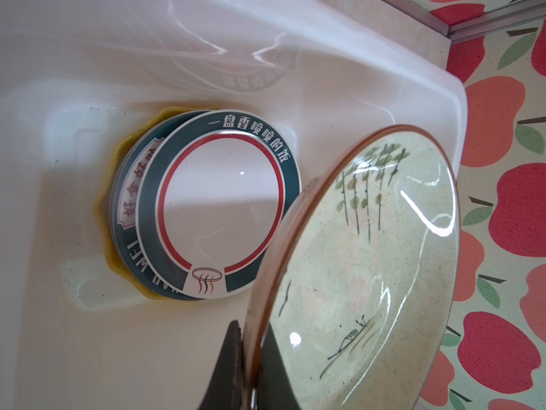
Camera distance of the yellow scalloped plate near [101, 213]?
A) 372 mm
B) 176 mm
B
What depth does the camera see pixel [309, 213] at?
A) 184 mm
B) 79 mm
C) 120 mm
B
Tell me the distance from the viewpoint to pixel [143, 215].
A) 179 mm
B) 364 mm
A
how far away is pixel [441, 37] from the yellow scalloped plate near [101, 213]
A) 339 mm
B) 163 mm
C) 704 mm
C
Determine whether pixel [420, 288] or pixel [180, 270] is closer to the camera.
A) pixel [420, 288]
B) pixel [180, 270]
A
